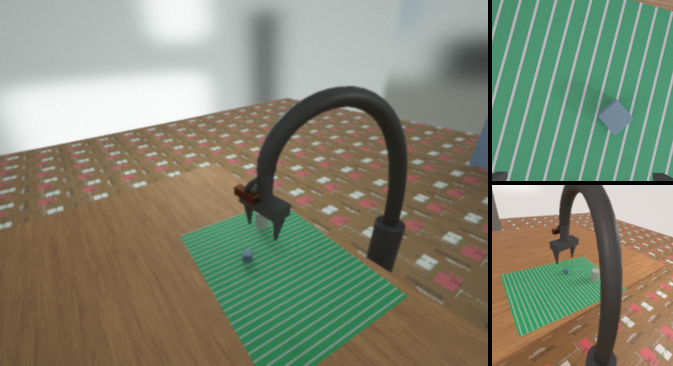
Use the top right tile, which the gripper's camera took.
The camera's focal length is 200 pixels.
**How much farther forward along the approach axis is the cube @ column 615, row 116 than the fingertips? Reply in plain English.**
Depth-wise, along the approach, the cube @ column 615, row 116 lies in front of the fingers by 8.1 cm.

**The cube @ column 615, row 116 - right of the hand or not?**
yes

